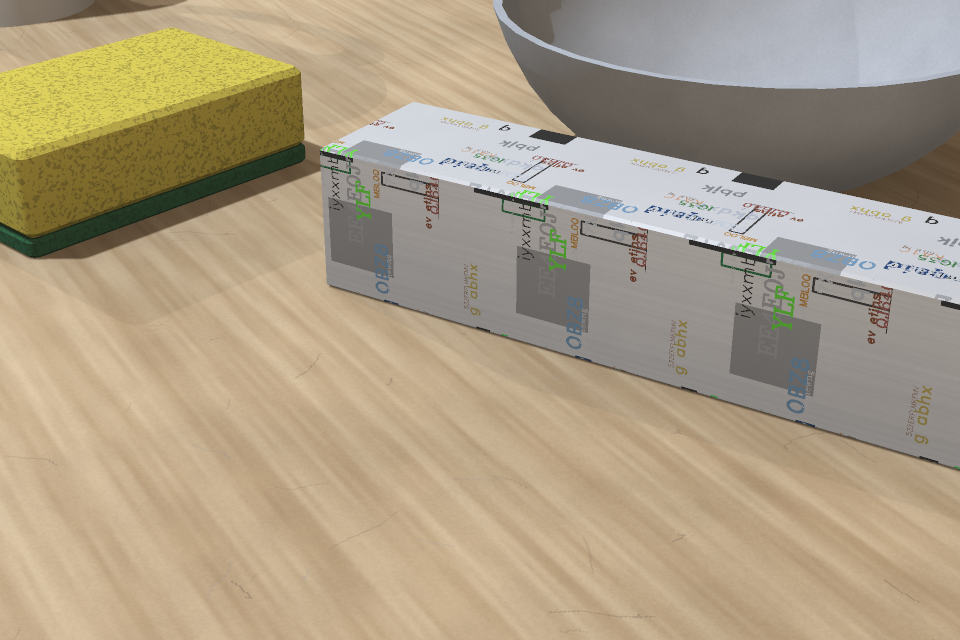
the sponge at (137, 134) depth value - 46.0 centimeters
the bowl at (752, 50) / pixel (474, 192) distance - 21.4 centimeters
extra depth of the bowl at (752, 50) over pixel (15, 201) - 12.4 centimeters
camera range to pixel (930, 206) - 48.1 centimeters
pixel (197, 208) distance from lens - 48.1 centimeters
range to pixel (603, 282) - 37.8 centimeters
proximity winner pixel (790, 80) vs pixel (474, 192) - pixel (474, 192)
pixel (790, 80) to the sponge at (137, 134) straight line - 24.1 centimeters
